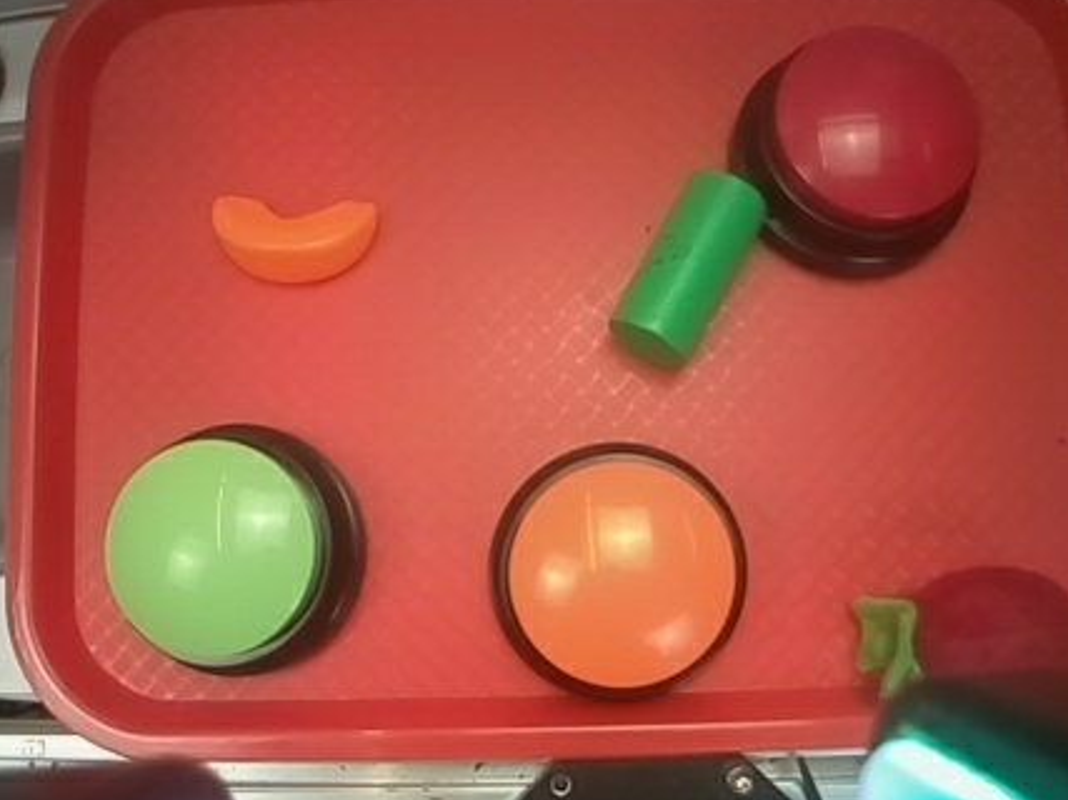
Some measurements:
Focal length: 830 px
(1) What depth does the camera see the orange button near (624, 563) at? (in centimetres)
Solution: 26.1
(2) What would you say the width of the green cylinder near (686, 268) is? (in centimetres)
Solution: 3.1
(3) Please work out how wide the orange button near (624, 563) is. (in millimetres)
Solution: 82
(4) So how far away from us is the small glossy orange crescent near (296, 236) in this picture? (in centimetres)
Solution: 29.2
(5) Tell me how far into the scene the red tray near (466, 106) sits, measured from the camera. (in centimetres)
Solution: 30.8
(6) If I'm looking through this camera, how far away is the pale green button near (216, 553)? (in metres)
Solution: 0.259
